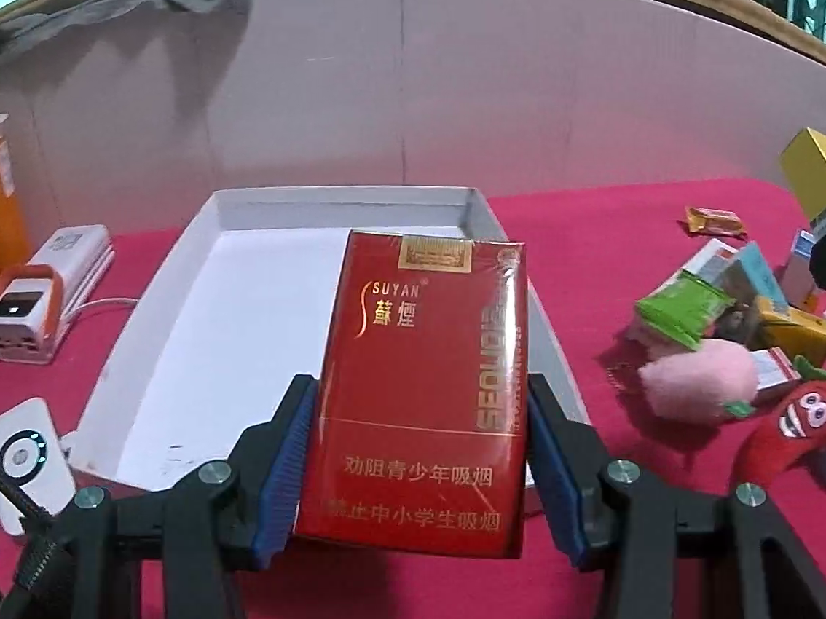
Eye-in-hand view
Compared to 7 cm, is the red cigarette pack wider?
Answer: No.
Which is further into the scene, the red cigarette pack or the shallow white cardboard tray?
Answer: shallow white cardboard tray
